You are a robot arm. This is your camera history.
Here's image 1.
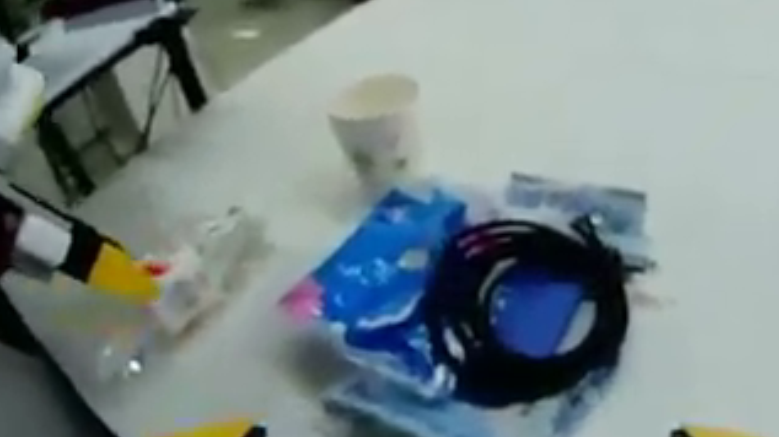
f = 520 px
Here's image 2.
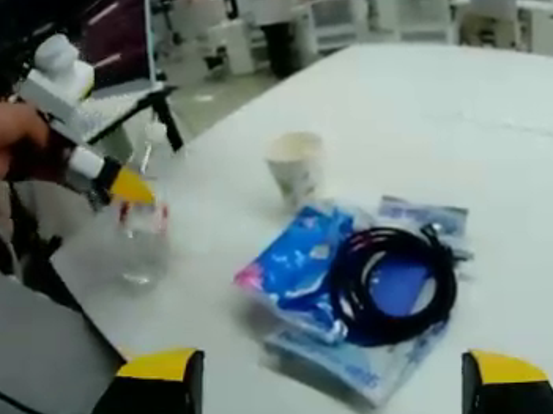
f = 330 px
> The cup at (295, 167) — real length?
About 9.4 cm.
